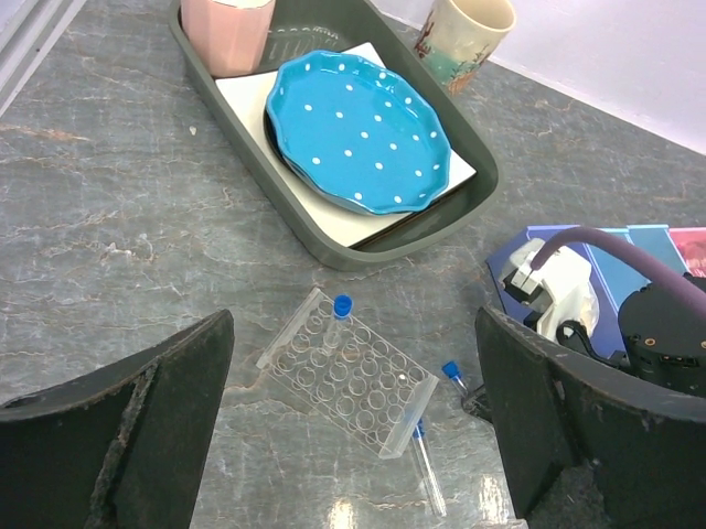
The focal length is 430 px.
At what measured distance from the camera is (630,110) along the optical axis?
0.755 m

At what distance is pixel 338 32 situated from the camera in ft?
1.821

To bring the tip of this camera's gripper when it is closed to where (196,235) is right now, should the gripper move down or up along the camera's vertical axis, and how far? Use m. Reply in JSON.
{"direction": "up", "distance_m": 0.047}

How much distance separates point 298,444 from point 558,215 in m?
0.444

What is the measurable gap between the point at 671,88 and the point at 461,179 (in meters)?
0.513

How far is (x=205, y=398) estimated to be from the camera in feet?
0.400

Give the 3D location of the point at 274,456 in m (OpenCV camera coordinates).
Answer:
(-0.066, 0.147, 0.332)

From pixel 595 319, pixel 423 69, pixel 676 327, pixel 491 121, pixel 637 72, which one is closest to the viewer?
pixel 676 327

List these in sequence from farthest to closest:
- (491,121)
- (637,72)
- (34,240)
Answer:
(637,72) → (491,121) → (34,240)

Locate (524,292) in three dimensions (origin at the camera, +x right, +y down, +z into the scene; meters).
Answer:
(0.110, 0.017, 0.287)

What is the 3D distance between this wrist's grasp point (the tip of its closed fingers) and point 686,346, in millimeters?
166

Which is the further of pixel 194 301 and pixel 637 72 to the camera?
pixel 637 72

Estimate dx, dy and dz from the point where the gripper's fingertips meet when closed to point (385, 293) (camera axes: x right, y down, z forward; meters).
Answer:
(0.028, 0.008, 0.281)

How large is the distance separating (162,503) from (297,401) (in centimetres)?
26.7

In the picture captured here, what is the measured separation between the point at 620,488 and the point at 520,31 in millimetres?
735

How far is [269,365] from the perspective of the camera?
36.1 cm

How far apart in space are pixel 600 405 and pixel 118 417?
0.085 metres

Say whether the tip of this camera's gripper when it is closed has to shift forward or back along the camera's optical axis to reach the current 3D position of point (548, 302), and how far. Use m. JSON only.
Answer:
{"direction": "forward", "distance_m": 0.136}

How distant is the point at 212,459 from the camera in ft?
1.041

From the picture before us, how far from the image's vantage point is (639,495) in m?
0.065

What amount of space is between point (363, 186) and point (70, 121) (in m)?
0.278

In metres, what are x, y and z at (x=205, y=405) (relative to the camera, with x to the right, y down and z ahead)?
(-0.043, 0.039, 0.122)

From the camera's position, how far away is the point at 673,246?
20.09 inches

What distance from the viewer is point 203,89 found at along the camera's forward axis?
413mm

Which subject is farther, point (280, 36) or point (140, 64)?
point (280, 36)

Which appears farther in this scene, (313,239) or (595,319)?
(595,319)

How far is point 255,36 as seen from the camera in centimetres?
41.1
